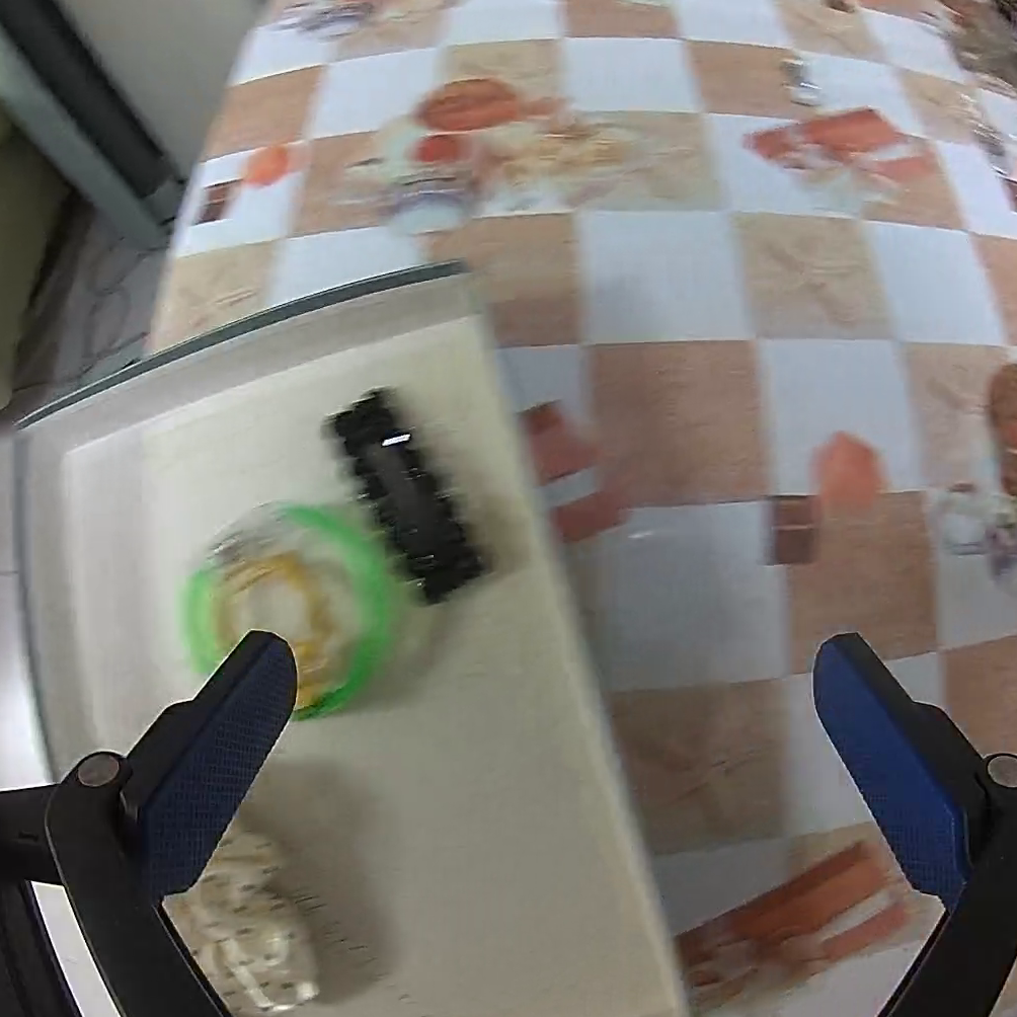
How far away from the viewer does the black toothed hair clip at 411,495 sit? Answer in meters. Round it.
0.21 meters

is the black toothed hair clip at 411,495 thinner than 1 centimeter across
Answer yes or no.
No

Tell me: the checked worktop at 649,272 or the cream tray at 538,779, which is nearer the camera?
The cream tray

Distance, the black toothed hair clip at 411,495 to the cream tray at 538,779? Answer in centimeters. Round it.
10 centimeters

